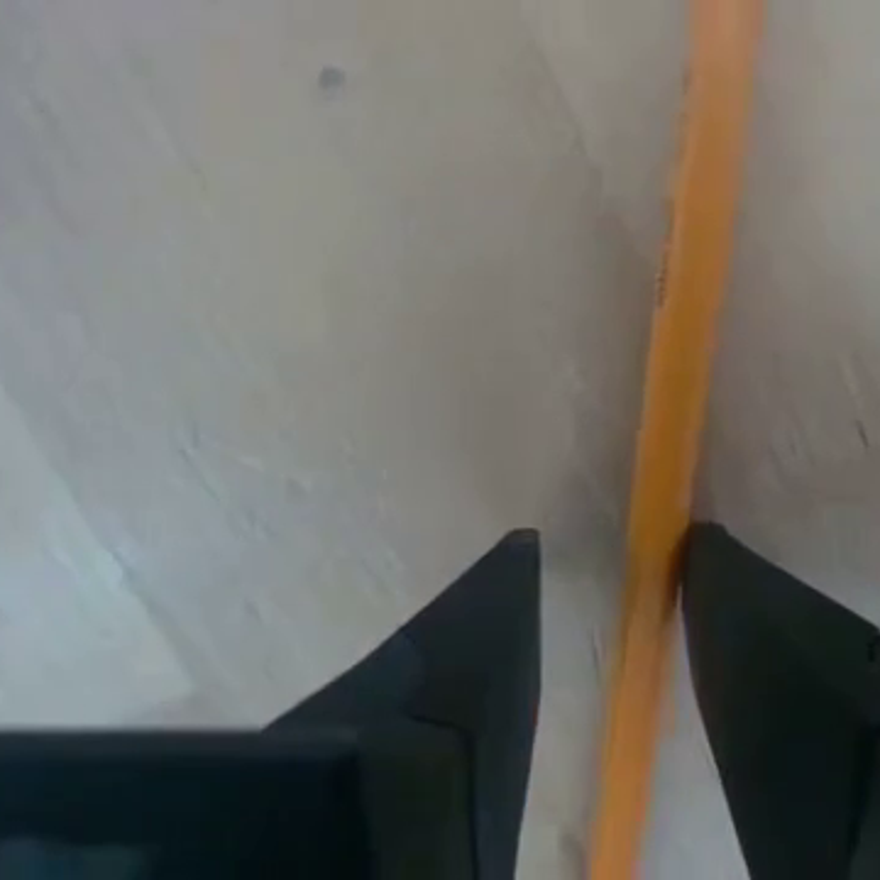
Query: What movement along the gripper's own three axes takes its tips to the orange pencil at pixel (675,367)?
Result: 0.004 m right / 0.032 m up / 0.009 m back
